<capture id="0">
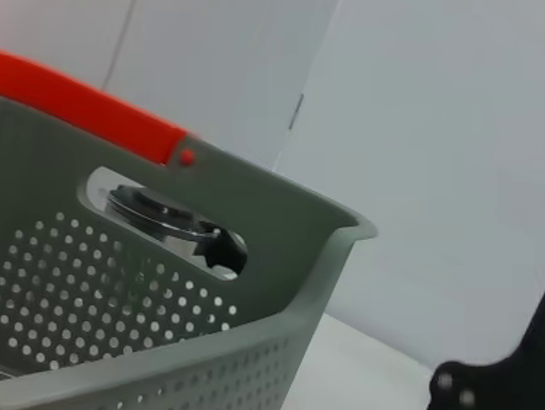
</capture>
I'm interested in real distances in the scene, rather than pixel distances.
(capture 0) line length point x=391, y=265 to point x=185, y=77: 34.1 cm
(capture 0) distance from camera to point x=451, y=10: 91.4 cm
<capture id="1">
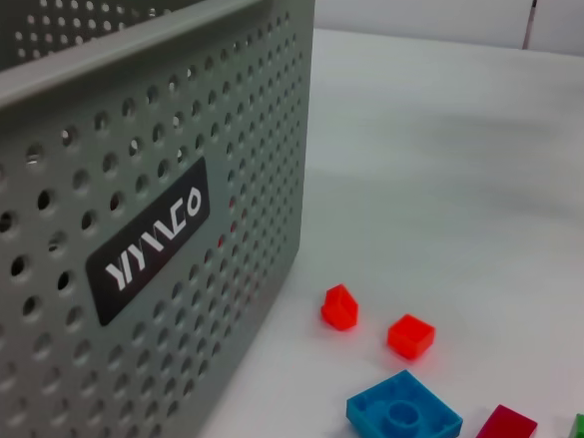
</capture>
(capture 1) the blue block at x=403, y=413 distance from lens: 23.9 cm
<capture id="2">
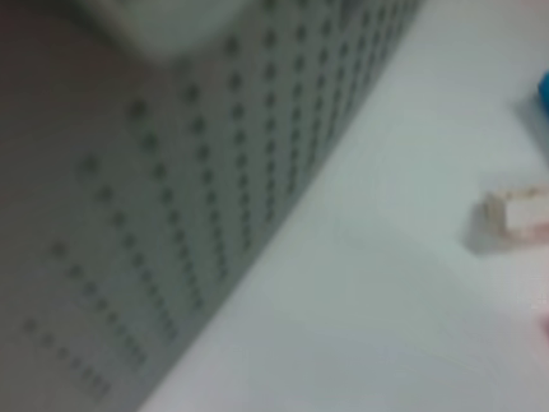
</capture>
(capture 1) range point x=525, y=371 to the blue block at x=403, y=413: 6.9 cm
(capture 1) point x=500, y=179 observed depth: 43.8 cm
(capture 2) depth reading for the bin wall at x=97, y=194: 11.0 cm
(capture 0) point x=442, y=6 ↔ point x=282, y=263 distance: 55.5 cm
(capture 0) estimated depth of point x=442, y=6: 91.7 cm
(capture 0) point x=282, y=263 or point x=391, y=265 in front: Point x=282, y=263
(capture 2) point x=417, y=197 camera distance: 25.7 cm
